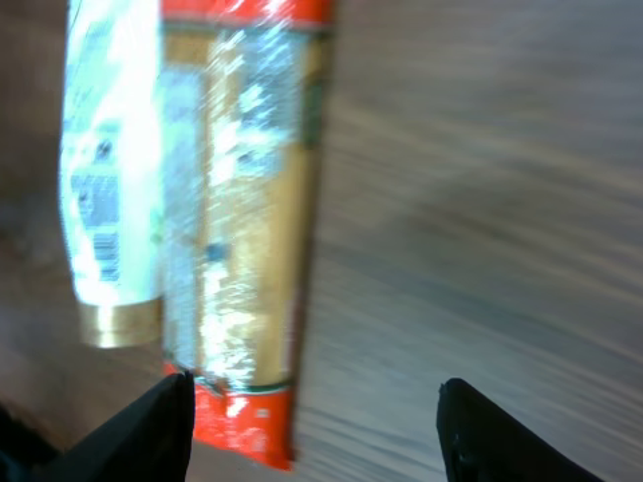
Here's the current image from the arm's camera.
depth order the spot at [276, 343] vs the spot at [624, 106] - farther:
the spot at [276, 343]
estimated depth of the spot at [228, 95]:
19.4cm
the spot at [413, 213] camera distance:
20.4cm
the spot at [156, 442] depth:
7.5cm
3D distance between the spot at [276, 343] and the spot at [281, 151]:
10.3cm
